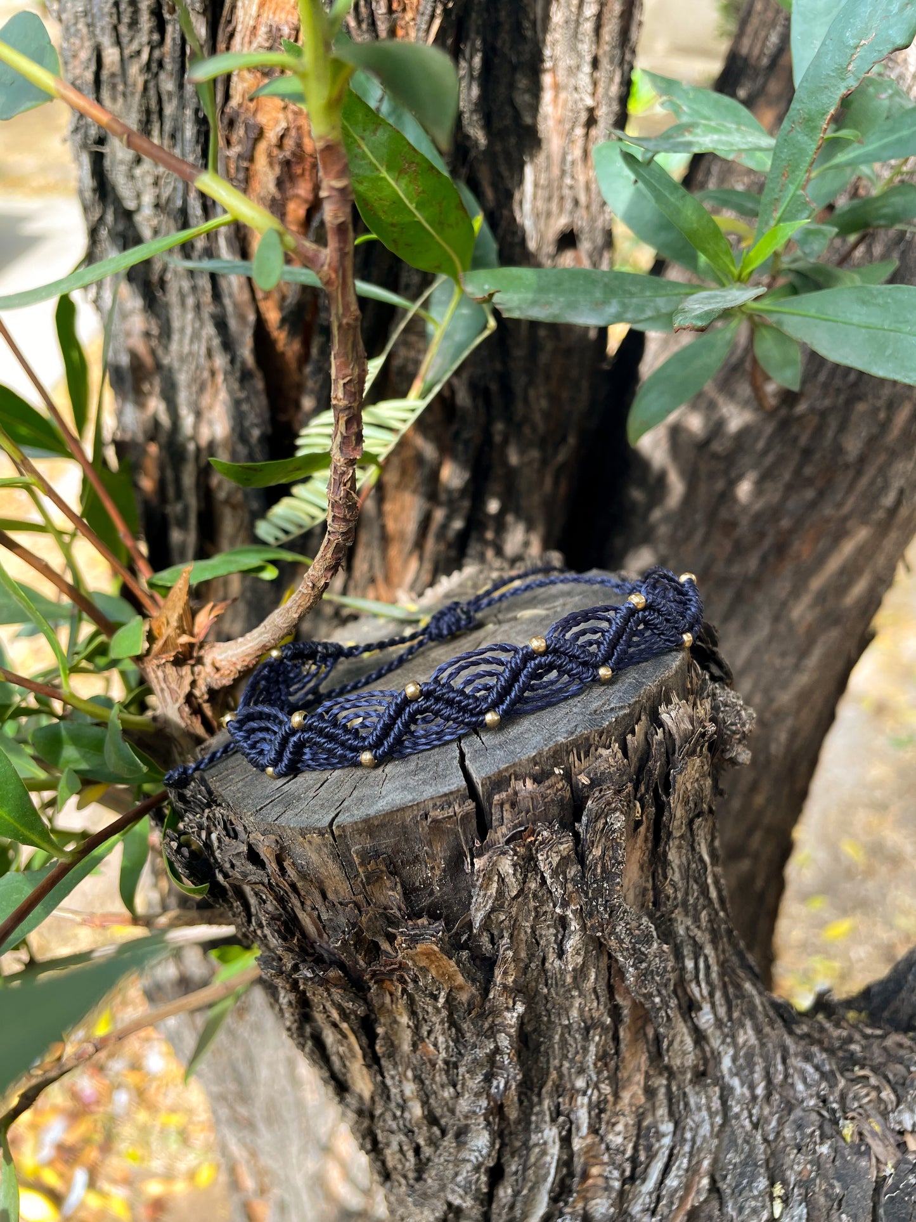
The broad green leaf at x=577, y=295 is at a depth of 8.5 inches.
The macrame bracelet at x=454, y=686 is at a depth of 8.3 inches.
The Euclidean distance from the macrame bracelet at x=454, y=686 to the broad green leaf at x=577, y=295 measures 2.9 inches.
